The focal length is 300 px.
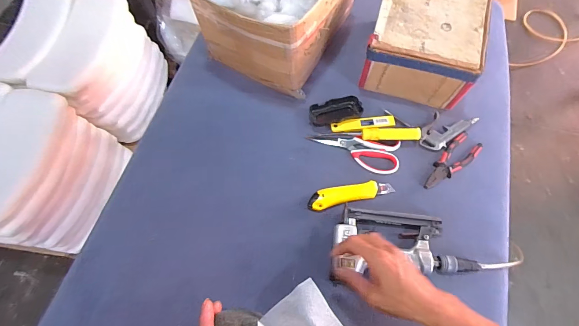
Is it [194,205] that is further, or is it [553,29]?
[553,29]

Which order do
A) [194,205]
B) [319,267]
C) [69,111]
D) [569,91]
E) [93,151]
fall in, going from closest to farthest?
1. [319,267]
2. [194,205]
3. [69,111]
4. [93,151]
5. [569,91]

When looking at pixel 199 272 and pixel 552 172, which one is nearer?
pixel 199 272

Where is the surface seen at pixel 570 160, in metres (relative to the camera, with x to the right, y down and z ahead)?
(1.287, -0.013, 1.381)

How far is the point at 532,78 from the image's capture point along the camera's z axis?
1579mm

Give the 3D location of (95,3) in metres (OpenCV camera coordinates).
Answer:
(-0.737, -0.605, 1.147)

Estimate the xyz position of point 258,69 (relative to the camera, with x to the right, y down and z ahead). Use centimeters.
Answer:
(-6.6, -19.8, 64.0)

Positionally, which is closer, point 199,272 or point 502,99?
point 199,272

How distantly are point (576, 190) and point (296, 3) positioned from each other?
1526 mm

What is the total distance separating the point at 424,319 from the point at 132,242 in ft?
1.671

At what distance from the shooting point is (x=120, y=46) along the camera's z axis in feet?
3.927

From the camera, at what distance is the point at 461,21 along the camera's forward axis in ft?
1.938

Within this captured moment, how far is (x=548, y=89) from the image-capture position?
156.3cm

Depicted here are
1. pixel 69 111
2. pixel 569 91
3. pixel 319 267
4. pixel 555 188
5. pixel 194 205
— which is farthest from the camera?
pixel 569 91

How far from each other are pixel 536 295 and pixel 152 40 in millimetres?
1890

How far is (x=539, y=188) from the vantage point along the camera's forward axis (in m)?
1.362

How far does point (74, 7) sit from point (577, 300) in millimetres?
2183

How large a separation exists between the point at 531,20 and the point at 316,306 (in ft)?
6.972

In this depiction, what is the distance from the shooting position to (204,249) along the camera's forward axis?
596 mm

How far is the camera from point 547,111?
1.510m

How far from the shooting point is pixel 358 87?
2.224 feet

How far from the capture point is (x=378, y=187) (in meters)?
0.588

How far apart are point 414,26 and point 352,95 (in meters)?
0.175
